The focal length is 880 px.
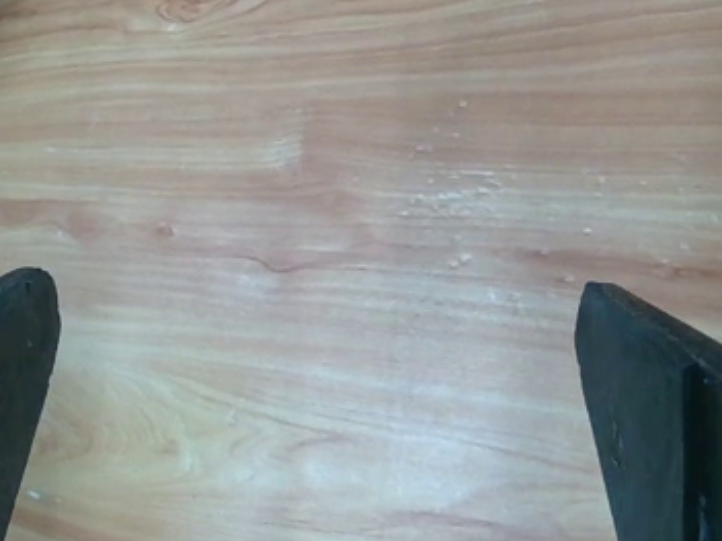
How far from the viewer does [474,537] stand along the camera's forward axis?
30.8 cm

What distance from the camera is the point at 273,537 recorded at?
0.348 meters

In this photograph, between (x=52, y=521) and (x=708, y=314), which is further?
(x=52, y=521)

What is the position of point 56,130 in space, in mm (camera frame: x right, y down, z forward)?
(-144, -67, 408)

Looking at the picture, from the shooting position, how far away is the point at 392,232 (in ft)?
1.061

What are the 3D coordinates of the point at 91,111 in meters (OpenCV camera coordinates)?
(-0.124, -0.073, 0.398)

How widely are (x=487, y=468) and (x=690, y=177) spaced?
0.117 meters

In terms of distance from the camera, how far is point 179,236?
1.220ft

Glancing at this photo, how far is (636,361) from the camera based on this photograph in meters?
0.118

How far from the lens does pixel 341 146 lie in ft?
1.095

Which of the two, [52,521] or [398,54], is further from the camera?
[52,521]

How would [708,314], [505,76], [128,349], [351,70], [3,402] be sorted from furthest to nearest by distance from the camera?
[128,349] → [351,70] → [505,76] → [708,314] → [3,402]

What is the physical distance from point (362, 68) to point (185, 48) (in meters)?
0.089

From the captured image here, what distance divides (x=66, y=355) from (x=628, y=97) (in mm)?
269

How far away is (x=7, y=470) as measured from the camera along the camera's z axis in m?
0.130

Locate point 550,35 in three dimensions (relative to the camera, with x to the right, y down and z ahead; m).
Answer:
(0.065, -0.080, 0.295)

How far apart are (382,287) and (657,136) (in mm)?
110

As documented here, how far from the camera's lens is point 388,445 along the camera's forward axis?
0.325m

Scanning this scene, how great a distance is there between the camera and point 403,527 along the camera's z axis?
322 mm

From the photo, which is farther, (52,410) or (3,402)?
(52,410)

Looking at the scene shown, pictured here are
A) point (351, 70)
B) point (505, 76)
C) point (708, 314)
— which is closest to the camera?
point (708, 314)

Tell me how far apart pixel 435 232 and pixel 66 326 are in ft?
0.613

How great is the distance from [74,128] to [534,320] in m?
0.233
